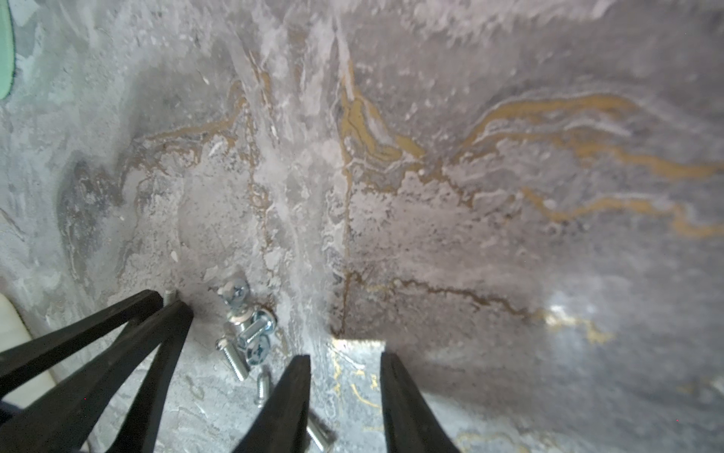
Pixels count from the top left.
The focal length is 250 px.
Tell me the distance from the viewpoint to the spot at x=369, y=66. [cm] It's about 7.6 cm away.
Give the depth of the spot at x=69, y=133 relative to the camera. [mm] About 154 mm from the camera.
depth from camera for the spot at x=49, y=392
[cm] Somewhere near 7.9 cm.
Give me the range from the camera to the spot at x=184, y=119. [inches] About 4.4 in from the camera.
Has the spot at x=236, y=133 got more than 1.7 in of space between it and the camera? Yep.
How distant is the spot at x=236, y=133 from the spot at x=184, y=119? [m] Around 0.030 m, point to point.
